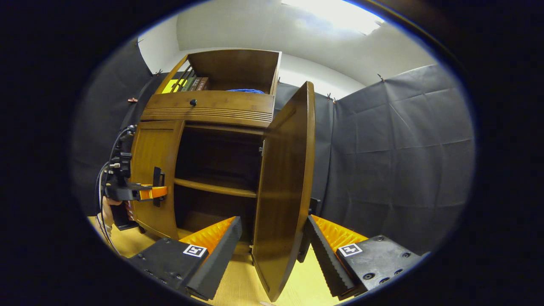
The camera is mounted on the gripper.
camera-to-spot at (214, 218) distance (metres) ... 0.77
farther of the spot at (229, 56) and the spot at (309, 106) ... spot at (229, 56)
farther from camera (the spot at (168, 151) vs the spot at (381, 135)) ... spot at (381, 135)
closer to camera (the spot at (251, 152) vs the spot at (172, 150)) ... spot at (172, 150)
